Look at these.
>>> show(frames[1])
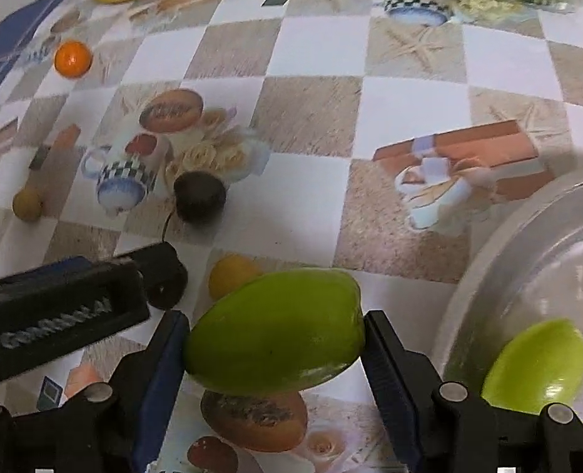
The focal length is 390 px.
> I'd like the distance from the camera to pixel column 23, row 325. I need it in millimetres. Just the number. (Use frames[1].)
77
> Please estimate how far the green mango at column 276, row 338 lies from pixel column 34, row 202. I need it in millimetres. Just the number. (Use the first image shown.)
238
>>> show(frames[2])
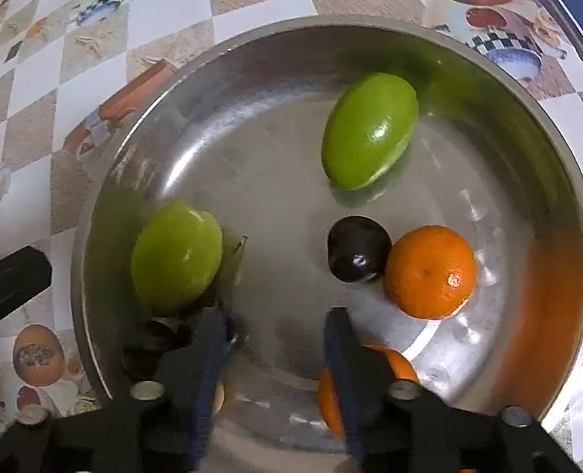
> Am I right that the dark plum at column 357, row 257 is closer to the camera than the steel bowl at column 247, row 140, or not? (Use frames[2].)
Yes
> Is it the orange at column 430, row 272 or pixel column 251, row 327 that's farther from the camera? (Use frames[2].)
pixel column 251, row 327
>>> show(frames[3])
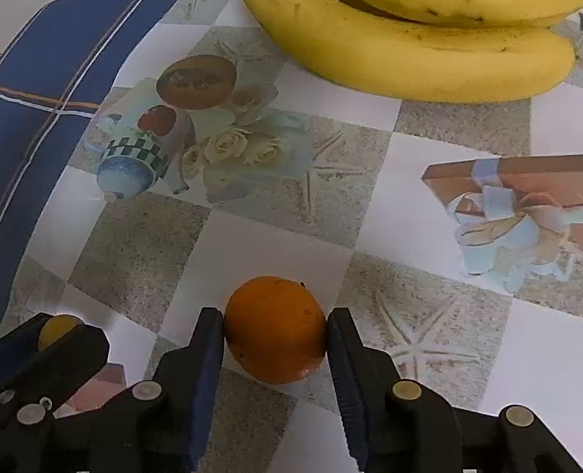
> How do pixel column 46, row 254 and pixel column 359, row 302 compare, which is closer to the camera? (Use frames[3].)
pixel column 359, row 302
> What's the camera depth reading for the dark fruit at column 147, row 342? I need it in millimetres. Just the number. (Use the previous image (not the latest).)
154
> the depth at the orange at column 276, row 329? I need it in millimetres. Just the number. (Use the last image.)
114
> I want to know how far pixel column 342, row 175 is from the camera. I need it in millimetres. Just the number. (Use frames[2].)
160
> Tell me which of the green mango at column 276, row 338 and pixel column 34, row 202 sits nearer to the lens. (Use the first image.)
green mango at column 276, row 338
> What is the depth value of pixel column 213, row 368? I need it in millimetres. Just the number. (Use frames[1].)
102
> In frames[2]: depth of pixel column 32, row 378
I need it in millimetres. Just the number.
191
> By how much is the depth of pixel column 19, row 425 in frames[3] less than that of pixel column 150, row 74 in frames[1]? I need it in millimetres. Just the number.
214
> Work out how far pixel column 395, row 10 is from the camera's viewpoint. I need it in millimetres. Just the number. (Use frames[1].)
238
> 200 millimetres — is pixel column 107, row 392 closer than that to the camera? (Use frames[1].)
Yes
